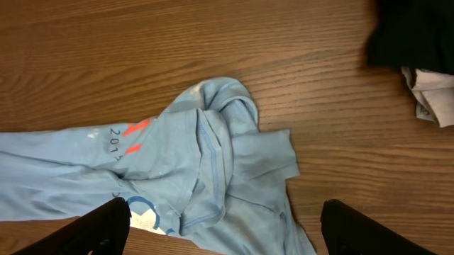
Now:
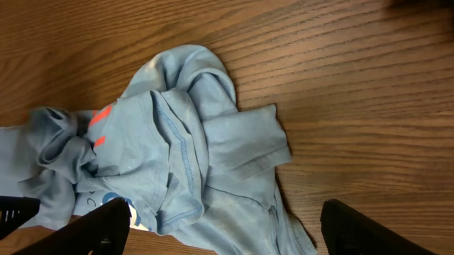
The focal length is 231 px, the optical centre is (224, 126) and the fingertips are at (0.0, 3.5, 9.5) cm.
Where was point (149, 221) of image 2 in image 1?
[171, 223]
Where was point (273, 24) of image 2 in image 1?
[278, 70]
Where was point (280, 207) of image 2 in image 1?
[289, 214]
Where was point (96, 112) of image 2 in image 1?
[133, 124]
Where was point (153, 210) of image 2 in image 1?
[178, 212]
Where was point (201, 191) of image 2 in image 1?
[224, 196]
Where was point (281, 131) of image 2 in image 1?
[292, 150]
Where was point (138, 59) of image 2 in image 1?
[167, 84]
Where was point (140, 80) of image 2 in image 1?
[184, 100]
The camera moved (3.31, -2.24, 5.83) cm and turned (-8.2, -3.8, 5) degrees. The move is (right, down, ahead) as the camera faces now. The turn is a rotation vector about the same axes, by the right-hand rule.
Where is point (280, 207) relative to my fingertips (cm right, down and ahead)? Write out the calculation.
Match in image 1: (289, 214)
Lens distortion: small
Corrected for the turn = (289, 214) rotated by (8.2, 3.8, -5) degrees = (309, 173)
Disparity in y = 173 - 207 = -34 px
Pixels from centre = 173 - 126 = 47 px
Depth = (focal length * move down - pixels from centre * move ahead) / disparity = (231 * (-2.24) - 47 * 5.83) / (-34) = (-517.44 - 274.01) / (-34) = -791.45 / (-34) = 23.3 cm
Right of the camera = (x - centre x) * depth / focal length = (280 - 224) * 23.3 / 231 = 5.6 cm
Down from the camera = (y - centre y) * depth / focal length = (207 - 126) * 23.3 / 231 = 8.2 cm
Offset = (right, down, depth) - fingertips = (5.6, 8.2, 23.3) - (0.0, 3.5, 9.5) = (5.6, 4.7, 13.8) cm
Between the fingers? no
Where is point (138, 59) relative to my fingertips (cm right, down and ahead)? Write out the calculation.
Match in image 1: (167, 84)
Lens distortion: small
Corrected for the turn = (167, 84) rotated by (8.2, 3.8, -5) degrees = (176, 54)
Disparity in x = 176 - 138 = 38 px
Pixels from centre = 176 - 224 = -48 px
Depth = (focal length * move right - pixels from centre * move ahead) / disparity = (231 * 3.31 - (-48) * 5.83) / 38 = (764.61 - (-279.84)) / 38 = 1044.45 / 38 = 27.5 cm
Right of the camera ≈ -10.3 cm
Down from the camera ≈ -8.1 cm
Offset = (right, down, depth) - fingertips = (-10.3, -8.1, 27.5) - (0.0, 3.5, 9.5) = (-10.3, -11.6, 18.0) cm
Between the fingers? no
